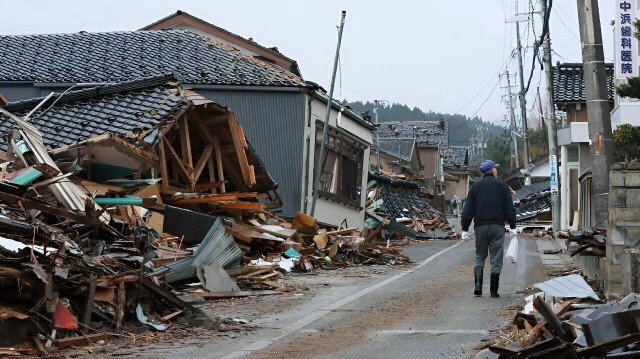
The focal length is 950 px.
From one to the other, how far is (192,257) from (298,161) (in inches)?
579

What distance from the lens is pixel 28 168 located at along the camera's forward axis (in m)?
13.8

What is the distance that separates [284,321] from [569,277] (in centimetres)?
332

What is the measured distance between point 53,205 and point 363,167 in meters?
22.9

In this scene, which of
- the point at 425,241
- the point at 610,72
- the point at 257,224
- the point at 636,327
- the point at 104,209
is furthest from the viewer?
the point at 610,72

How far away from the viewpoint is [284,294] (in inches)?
536

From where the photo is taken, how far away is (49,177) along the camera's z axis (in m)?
13.6

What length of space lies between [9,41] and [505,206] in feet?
82.6

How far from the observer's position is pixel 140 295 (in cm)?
1039

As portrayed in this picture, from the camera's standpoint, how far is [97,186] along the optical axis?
15.4 metres

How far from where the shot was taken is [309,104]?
2812 cm

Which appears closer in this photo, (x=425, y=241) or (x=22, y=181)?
(x=22, y=181)

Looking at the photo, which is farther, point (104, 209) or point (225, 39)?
point (225, 39)

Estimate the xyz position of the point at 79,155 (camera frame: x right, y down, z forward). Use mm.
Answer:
(-4129, -412, 16328)

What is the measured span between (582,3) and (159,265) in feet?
29.3

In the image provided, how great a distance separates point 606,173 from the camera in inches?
645

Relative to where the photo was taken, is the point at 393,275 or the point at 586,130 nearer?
the point at 393,275

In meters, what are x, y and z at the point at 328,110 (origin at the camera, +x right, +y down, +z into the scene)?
(0.24, -1.96, 27.06)

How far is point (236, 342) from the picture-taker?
353 inches

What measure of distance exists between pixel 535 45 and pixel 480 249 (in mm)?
32522

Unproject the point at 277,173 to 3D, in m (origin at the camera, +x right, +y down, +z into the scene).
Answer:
(-1.26, -0.18, 28.30)

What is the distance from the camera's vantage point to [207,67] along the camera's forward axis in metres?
29.6

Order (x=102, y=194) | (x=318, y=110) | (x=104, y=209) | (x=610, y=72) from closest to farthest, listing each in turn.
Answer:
(x=104, y=209), (x=102, y=194), (x=318, y=110), (x=610, y=72)
